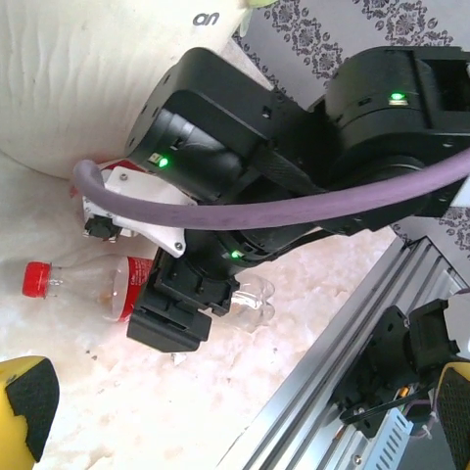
**What move, in cm along the camera axes (x right, y down, z forward), would bring the gripper's fingertips exactly to the red-labelled bottle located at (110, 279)?**
(-12.7, 0.5, 26.8)

